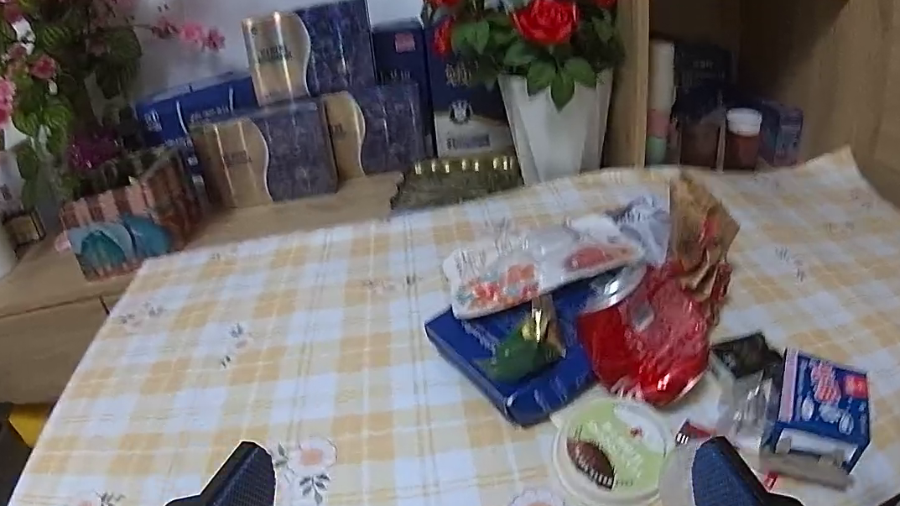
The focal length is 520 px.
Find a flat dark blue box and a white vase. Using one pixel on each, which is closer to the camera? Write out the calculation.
Flat dark blue box: at (548, 393), depth: about 35.9 cm
White vase: at (558, 132), depth: about 71.5 cm
Compare the depths: 35.9 < 71.5
Answer: flat dark blue box
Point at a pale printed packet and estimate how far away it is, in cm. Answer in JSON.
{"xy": [524, 274], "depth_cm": 43.2}
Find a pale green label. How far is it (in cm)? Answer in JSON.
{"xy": [608, 442], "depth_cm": 32.8}
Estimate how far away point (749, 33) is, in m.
0.906
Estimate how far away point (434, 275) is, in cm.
56.2
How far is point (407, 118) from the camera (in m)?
0.859
